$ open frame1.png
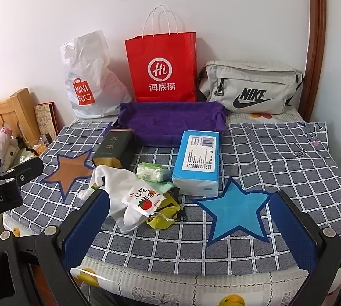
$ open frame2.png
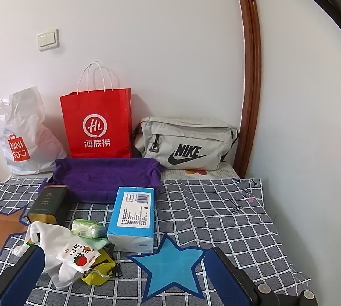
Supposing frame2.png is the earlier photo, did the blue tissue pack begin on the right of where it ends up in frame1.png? No.
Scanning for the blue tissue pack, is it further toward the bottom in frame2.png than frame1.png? Yes.
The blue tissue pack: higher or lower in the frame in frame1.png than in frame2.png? Higher.
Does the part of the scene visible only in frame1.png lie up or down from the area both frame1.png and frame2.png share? Down.
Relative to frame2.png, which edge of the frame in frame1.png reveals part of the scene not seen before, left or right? Left.
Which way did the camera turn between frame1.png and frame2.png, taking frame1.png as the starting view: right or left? Right.
